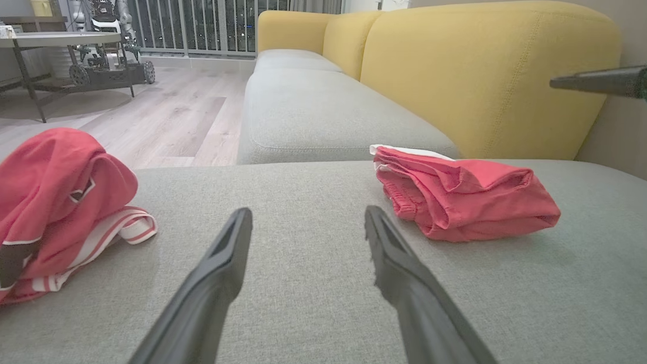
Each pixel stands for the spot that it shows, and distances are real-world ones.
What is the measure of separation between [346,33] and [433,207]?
6.198ft

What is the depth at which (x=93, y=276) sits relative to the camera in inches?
9.71

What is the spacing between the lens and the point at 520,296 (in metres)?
0.268

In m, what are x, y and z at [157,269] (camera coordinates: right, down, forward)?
(-0.154, 0.081, 0.259)

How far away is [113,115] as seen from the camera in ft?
5.648

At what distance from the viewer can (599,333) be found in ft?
0.808

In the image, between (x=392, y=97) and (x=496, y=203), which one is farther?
(x=392, y=97)

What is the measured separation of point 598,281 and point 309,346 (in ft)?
0.961

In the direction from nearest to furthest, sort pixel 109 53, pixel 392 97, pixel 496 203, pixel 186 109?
pixel 496 203, pixel 392 97, pixel 186 109, pixel 109 53

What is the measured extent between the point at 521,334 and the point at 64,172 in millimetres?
373

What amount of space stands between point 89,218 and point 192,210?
0.392 ft

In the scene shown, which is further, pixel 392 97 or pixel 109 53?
pixel 109 53

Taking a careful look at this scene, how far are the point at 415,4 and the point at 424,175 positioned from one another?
68.37 inches

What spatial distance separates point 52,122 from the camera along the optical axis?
1548 mm

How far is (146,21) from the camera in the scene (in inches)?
126.60

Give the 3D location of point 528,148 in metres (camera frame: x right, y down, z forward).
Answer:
(0.504, -0.084, 0.728)

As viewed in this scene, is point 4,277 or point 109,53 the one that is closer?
point 4,277

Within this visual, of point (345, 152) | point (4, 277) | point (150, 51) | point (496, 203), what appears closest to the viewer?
point (4, 277)

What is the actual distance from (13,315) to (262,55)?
234.4 cm

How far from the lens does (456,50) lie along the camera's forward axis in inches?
32.01

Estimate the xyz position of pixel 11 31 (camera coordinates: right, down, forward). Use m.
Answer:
(-1.671, -0.807, 1.318)

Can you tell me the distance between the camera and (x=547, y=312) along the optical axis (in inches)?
10.12

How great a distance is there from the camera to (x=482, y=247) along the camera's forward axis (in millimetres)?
316
